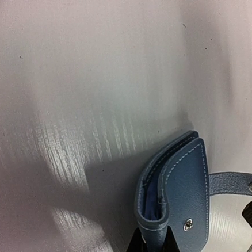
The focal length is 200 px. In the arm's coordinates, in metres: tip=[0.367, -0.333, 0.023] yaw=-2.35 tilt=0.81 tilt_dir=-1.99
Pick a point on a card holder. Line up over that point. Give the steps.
Card holder: pixel (186, 190)
Spot straight below the gripper: (135, 225)
Offset right in the picture ≈ 0.027 m
Offset up in the picture ≈ 0.018 m
Picture right, in the arm's axes = (cos(yaw), sin(yaw)) = (cos(-2.35), sin(-2.35)) = (-0.703, -0.711)
Picture up, in the arm's axes = (-sin(yaw), cos(yaw)) = (0.711, -0.703)
Move = offset right × picture right + offset up × picture up = 0.027 × (-0.703, -0.711) + 0.018 × (0.711, -0.703) = (-0.006, -0.032) m
Target = tip + move = (0.367, -0.333) + (-0.006, -0.032) = (0.361, -0.365) m
Distance to move = √((-0.006)² + (-0.032)²) = 0.033 m
Lined up before moving (within 0.02 m)? 0.033 ≥ 0.02, so no
